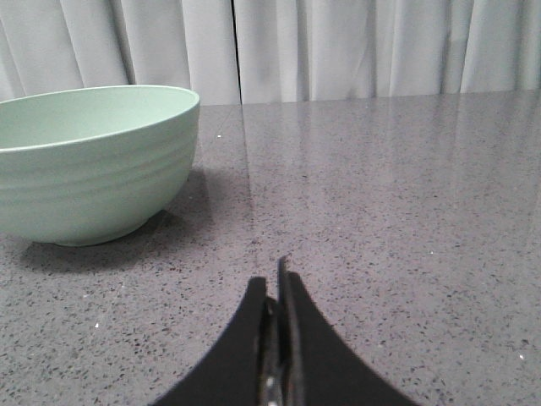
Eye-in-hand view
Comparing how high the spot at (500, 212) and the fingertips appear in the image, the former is higher.
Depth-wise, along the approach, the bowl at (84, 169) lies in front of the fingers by 14.0 cm.
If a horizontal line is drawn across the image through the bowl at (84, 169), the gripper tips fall below it.
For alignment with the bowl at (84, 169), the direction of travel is left.
